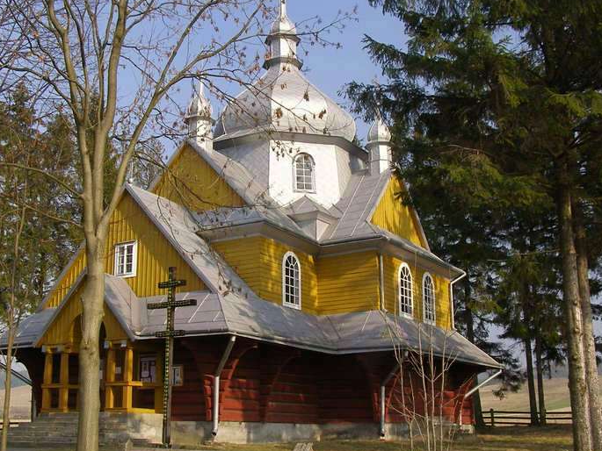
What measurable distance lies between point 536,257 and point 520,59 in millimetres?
7535

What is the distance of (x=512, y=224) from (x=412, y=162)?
1153cm

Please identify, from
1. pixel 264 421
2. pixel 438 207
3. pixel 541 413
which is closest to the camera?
pixel 438 207

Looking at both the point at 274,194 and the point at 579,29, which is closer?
the point at 579,29

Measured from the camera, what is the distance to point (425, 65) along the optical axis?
1282 cm

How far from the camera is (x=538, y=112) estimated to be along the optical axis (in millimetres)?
11709

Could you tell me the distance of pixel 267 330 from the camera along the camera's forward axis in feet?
58.5

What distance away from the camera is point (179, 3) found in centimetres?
1152

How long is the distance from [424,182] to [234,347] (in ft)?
21.8

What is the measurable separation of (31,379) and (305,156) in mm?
10352

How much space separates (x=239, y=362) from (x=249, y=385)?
62 cm

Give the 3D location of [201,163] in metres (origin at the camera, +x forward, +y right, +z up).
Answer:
(22.63, -2.91, 1.82)

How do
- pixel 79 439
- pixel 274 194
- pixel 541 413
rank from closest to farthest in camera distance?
1. pixel 79 439
2. pixel 274 194
3. pixel 541 413

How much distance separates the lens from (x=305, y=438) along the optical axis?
2003 cm

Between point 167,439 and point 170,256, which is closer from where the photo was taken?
point 167,439

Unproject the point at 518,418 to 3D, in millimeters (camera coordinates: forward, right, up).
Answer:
(31501, 8836, -7823)

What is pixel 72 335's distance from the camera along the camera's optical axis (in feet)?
61.3

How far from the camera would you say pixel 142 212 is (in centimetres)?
2027

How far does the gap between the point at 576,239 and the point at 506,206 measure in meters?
2.49

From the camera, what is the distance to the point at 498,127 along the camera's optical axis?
1271cm

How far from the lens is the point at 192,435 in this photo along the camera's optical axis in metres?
17.8

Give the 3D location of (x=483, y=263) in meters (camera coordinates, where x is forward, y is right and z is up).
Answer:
(17.22, 4.06, -0.85)

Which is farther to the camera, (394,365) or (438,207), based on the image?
(394,365)
